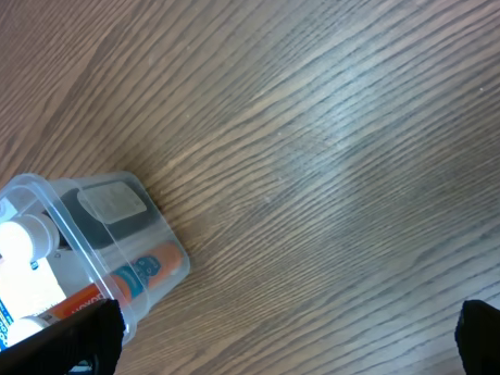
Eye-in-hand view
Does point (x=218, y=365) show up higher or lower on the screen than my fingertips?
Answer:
lower
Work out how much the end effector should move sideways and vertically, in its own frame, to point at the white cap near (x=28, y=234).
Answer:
left by 15.8 cm, down by 4.2 cm
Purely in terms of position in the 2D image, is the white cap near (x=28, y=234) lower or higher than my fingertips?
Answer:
higher
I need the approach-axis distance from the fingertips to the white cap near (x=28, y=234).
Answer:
11.1 cm
